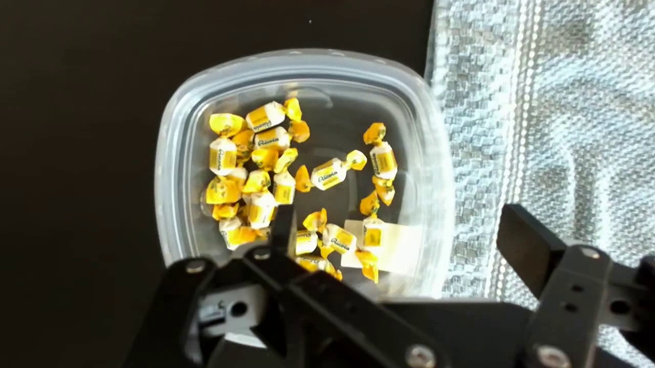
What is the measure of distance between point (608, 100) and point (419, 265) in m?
0.162

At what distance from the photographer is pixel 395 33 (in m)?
0.251

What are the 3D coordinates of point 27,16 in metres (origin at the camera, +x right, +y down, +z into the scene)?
(-0.214, -0.120, 0.267)

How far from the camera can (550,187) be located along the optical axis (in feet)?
0.830

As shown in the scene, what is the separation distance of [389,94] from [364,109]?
2.7 centimetres

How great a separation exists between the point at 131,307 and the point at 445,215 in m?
0.243

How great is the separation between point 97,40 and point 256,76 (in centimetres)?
13.4

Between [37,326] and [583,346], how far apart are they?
14.43 inches

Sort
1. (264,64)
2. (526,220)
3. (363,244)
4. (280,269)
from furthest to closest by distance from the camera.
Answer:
(363,244)
(264,64)
(526,220)
(280,269)

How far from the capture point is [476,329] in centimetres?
8.7

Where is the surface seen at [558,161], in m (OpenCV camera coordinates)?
(0.152, -0.016, 0.250)

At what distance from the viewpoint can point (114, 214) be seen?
0.280m

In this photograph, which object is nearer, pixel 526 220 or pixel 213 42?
pixel 526 220

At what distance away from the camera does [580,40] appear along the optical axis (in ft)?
0.783

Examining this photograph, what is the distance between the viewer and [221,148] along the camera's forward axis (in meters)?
0.247

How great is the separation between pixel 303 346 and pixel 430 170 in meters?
0.166

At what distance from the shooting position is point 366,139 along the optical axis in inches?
10.11

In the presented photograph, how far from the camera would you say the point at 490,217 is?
259mm

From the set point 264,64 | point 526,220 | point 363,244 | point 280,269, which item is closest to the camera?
point 280,269

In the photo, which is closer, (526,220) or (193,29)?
(526,220)

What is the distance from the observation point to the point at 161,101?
267 mm

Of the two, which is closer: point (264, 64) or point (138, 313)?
point (264, 64)

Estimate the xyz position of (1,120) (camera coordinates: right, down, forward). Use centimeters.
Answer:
(-24.2, -4.8, 27.7)
